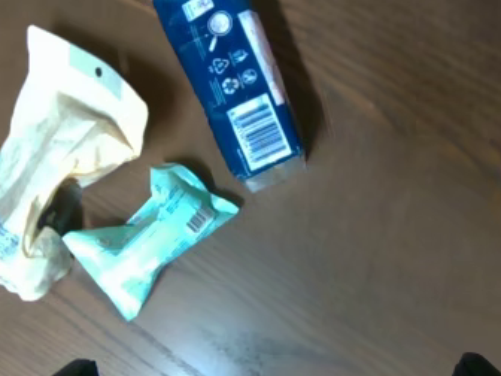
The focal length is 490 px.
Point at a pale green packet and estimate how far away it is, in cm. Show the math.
Location: (124, 254)
Opposite edges: (96, 280), (197, 177)
Apparent size = √((197 - 96)² + (280 - 177)²) = 144 px
Real size ≈ 11.6 cm
Distance = focal length × real size / apparent size = 490 × 11.6 / 144 = 39.5 cm
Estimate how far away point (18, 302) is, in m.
0.437
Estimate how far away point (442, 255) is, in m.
0.381
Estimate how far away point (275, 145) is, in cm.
33.1
